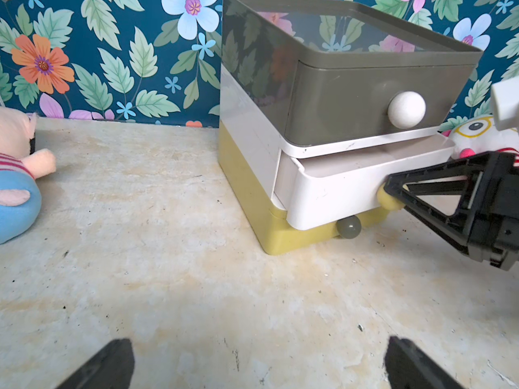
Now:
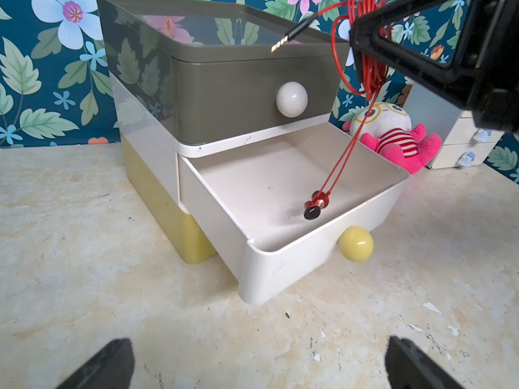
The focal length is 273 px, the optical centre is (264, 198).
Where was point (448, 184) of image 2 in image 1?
out of view
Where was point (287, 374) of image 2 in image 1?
[355, 386]
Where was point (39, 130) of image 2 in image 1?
[149, 109]
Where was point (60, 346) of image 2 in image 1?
[158, 303]
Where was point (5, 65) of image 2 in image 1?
[133, 51]
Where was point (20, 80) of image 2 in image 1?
[142, 65]
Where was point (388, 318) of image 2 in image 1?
[473, 360]
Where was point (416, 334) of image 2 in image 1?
[508, 387]
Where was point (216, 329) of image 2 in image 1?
[289, 323]
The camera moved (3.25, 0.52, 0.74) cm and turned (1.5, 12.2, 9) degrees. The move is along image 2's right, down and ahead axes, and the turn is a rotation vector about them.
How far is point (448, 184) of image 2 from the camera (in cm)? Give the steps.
Match in image 1: out of view, so can't triangulate
Depth ≈ 56.6 cm
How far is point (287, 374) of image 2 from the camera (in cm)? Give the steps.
Match in image 1: (355, 386)
Lens distortion: small, but non-square pixels can throw off triangulation
Depth ≈ 24.5 cm
